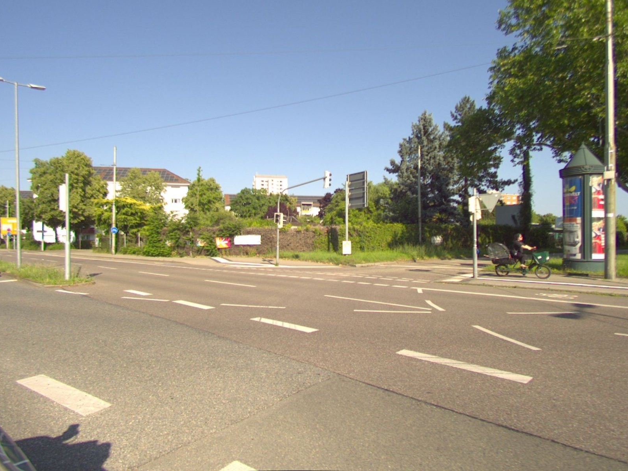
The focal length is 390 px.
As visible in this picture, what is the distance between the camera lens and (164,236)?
34.1m

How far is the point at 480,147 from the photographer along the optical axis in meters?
27.7

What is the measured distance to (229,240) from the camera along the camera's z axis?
31.3 metres

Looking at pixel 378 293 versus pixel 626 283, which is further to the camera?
pixel 626 283

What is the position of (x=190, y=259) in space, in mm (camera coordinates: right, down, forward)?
(-10254, 1930, 32221)

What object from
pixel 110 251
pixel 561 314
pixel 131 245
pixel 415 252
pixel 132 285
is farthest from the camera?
pixel 110 251

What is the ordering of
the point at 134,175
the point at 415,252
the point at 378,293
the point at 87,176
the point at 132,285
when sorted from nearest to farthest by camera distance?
the point at 378,293 → the point at 132,285 → the point at 415,252 → the point at 87,176 → the point at 134,175

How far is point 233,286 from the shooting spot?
12.8 m

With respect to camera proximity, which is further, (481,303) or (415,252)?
(415,252)

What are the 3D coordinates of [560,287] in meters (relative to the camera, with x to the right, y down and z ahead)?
(7.84, 1.60, 12.77)

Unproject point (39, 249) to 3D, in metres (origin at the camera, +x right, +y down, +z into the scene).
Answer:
(-44.43, 2.27, 61.82)

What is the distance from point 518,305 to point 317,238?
885 inches

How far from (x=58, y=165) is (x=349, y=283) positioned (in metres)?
62.5

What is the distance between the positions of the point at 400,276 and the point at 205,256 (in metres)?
19.8

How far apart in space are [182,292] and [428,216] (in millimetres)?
30633

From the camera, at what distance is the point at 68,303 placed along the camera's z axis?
9.11 m

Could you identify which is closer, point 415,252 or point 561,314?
point 561,314

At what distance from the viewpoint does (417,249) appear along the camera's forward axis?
2953 centimetres

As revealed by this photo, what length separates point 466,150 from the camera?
2888 centimetres

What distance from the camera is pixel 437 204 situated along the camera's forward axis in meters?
40.8

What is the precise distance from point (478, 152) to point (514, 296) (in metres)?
20.1

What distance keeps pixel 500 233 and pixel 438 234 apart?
33.9 feet

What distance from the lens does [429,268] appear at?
21.4m
